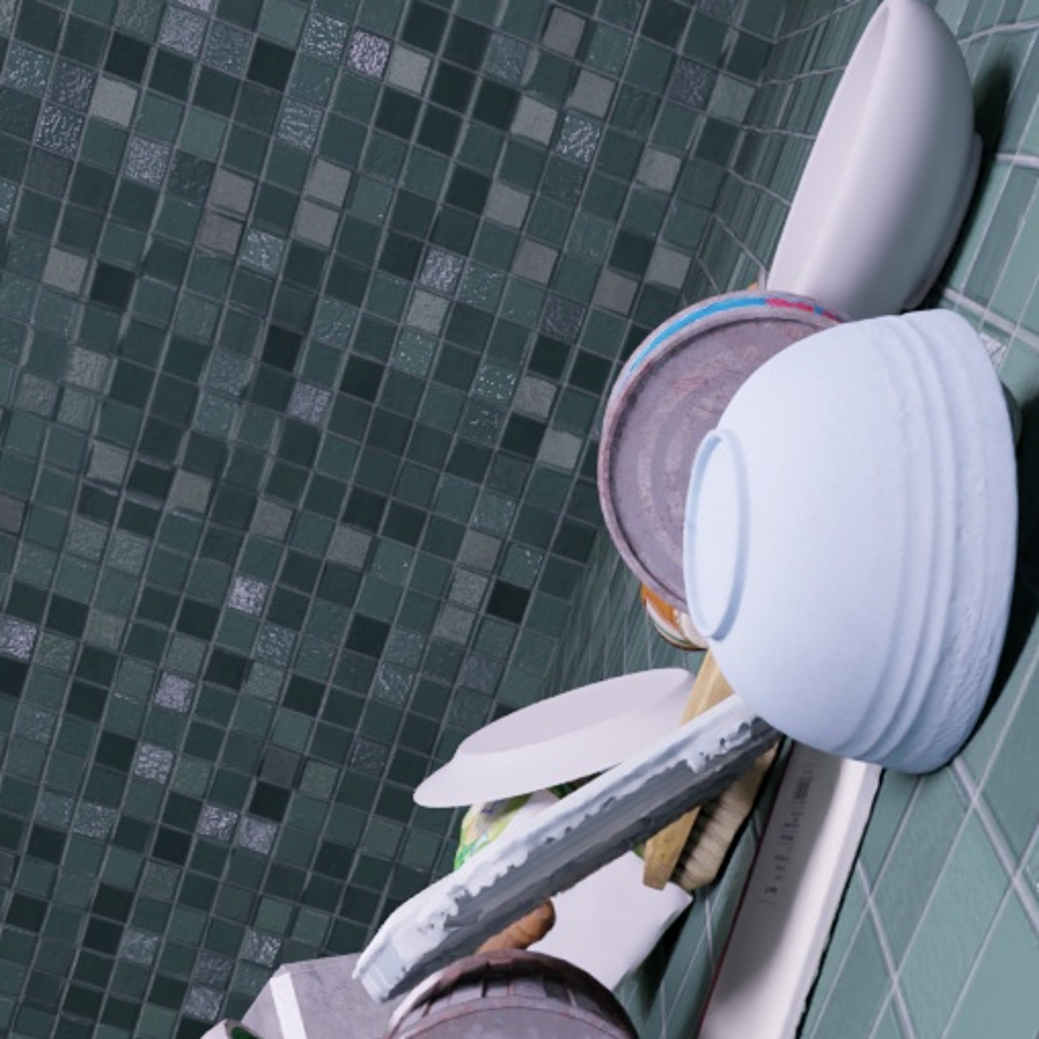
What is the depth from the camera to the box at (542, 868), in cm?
73.3
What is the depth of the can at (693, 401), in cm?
74.9
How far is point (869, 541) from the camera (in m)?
0.569
